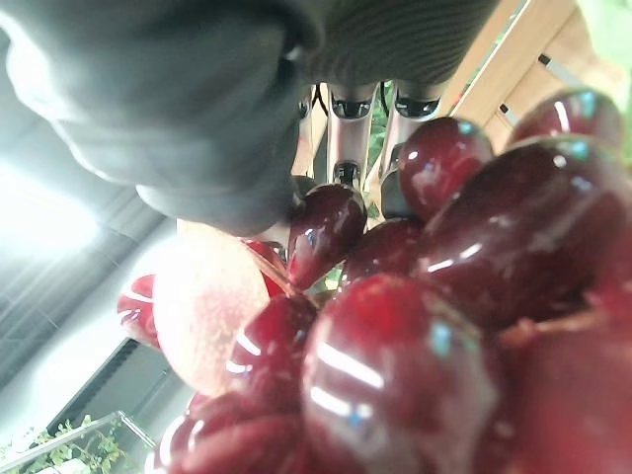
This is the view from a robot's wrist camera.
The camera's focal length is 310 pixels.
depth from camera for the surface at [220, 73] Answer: 5.0 cm, roughly.
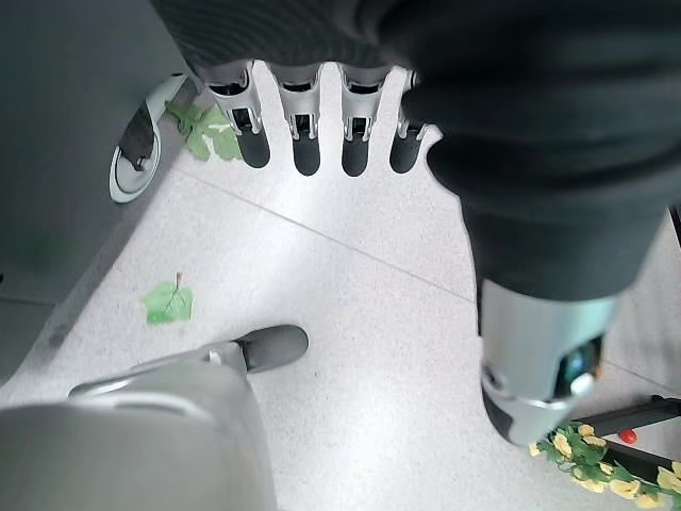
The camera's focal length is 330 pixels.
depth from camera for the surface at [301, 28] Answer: 6.5 cm, roughly.
